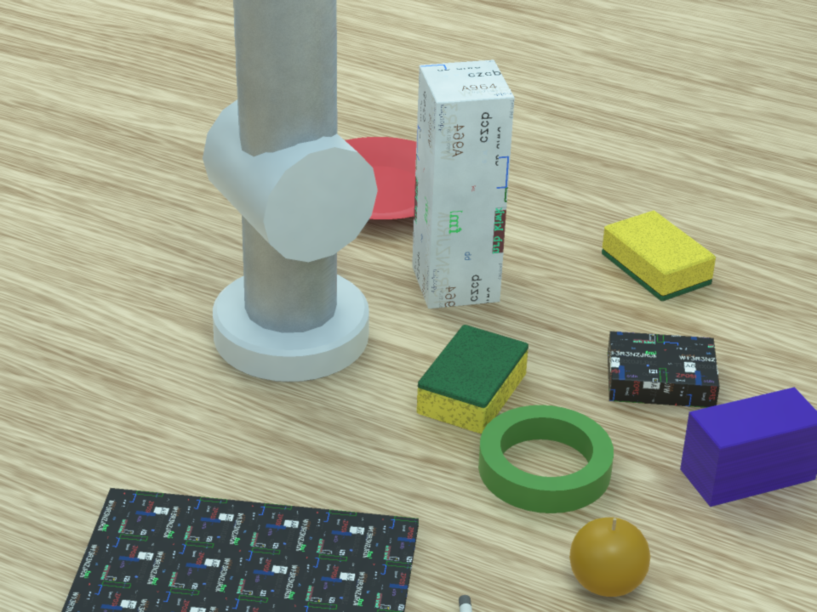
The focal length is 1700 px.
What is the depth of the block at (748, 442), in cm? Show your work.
Physical size ~ 7.7 cm
Opposite edges: (738, 400), (761, 493)
Apparent size = sqrt((761 - 738)**2 + (493 - 400)**2) = 96 px
Depth = focal length * physical size / apparent size = 1700 * 7.7 / 96 = 136.4 cm
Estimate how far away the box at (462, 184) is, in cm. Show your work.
Physical size ~ 22.8 cm
Opposite edges: (458, 305), (467, 62)
Apparent size = sqrt((467 - 458)**2 + (305 - 62)**2) = 243 px
Depth = focal length * physical size / apparent size = 1700 * 22.8 / 243 = 159.5 cm
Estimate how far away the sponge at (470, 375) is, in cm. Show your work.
Physical size ~ 7.1 cm
Opposite edges: (439, 354), (506, 401)
Apparent size = sqrt((506 - 439)**2 + (401 - 354)**2) = 82 px
Depth = focal length * physical size / apparent size = 1700 * 7.1 / 82 = 147.2 cm
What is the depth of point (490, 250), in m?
1.565
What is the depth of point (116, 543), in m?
1.304
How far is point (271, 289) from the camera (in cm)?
147.0
